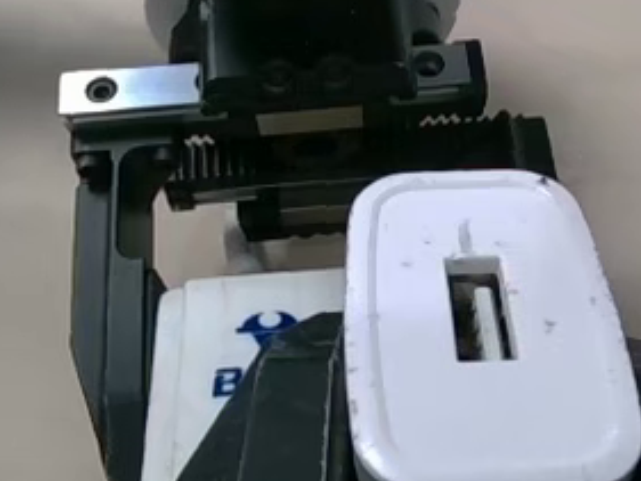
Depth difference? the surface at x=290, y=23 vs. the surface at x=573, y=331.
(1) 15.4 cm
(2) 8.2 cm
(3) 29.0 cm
(2) 8.2 cm
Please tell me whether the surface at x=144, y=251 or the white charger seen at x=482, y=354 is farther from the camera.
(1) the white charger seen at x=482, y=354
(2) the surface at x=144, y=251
(2) the surface at x=144, y=251
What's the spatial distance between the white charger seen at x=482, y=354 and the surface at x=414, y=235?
1.4 cm
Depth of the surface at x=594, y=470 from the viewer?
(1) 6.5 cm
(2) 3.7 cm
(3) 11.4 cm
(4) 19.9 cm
(1) 6.5 cm
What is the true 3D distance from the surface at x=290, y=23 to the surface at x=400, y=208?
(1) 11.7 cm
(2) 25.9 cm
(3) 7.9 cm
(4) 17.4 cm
(3) 7.9 cm
